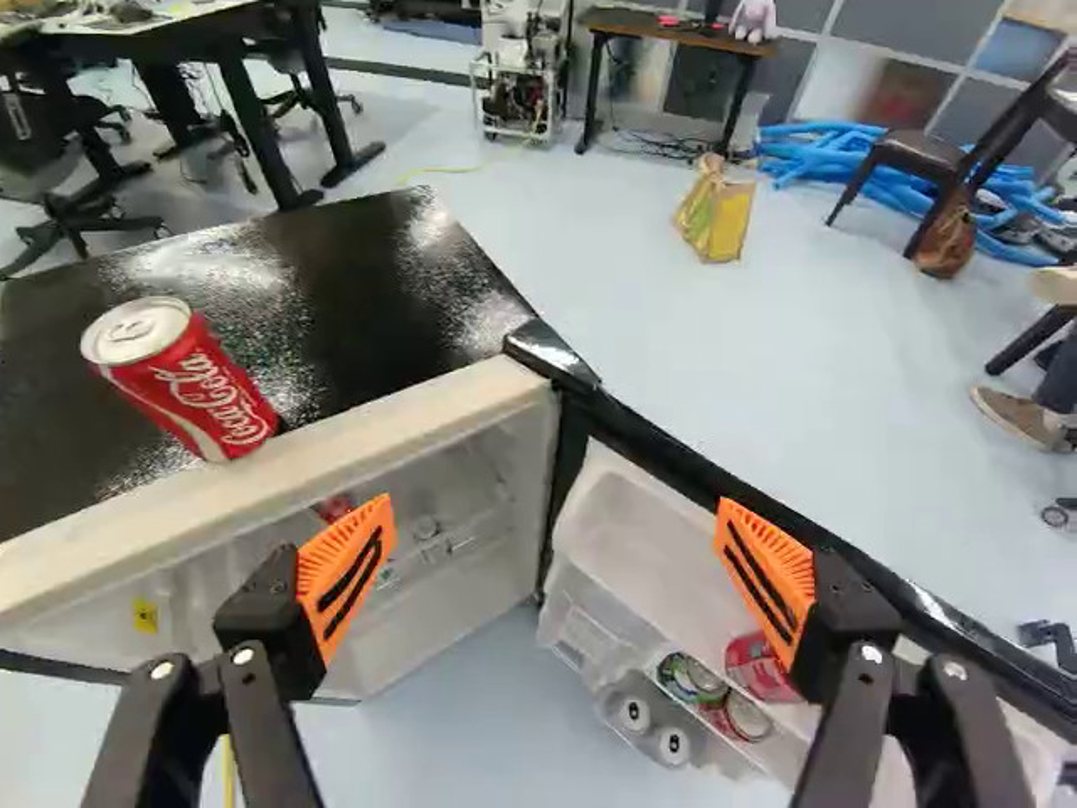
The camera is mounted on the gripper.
In this image, the depth of the red can at (182, 379) is roughly 24 cm.
The span of the red can at (182, 379) from edge to edge is 6 cm.
